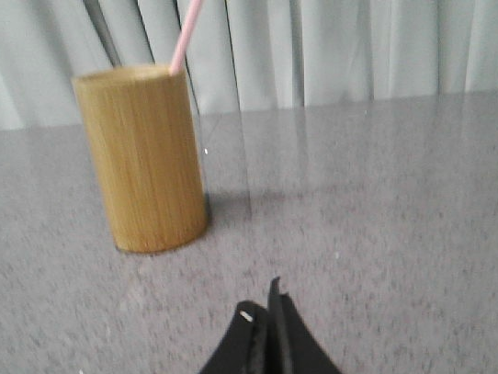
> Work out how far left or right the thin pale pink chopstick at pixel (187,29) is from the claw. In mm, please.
Something like 55 mm to the left.
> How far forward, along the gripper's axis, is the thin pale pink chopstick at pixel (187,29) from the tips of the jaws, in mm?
255 mm in the pointing direction.
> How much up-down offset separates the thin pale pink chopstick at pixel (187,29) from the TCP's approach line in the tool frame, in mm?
Shift 77 mm up to line up.
